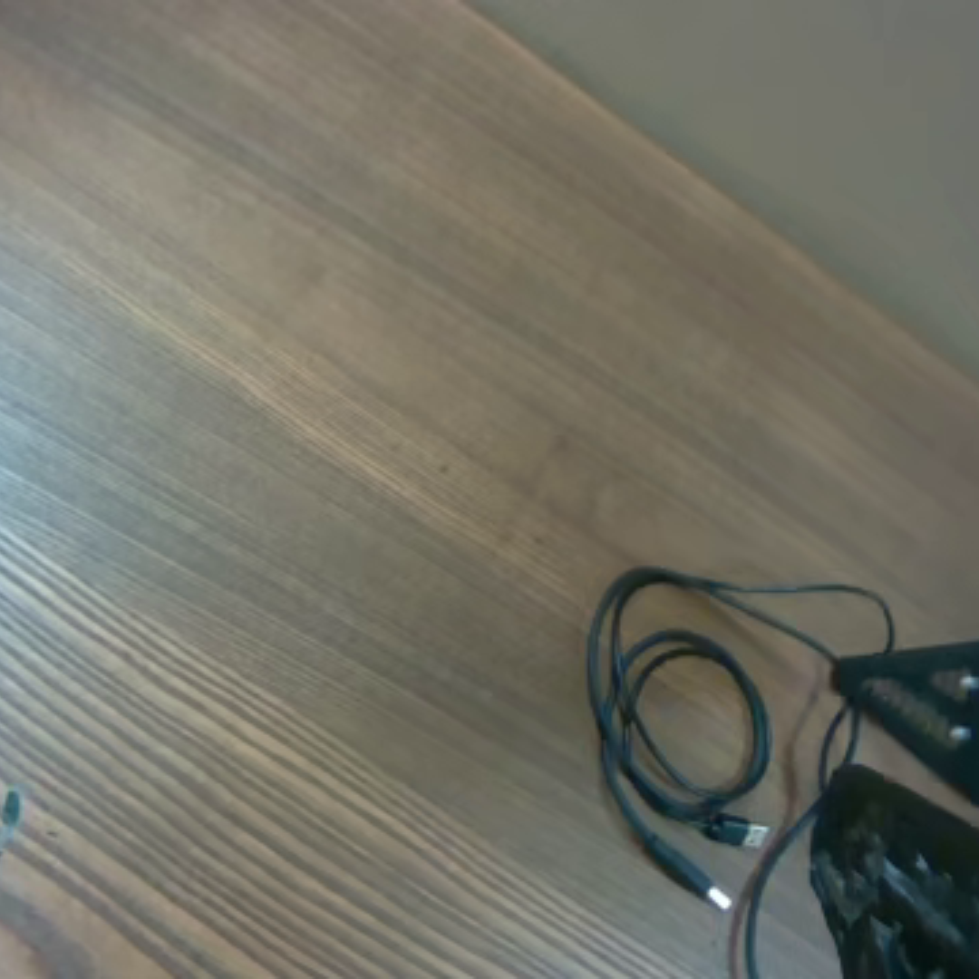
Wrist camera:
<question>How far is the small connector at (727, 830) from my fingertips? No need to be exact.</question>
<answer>16 inches</answer>
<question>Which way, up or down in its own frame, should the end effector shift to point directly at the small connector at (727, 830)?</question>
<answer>down</answer>
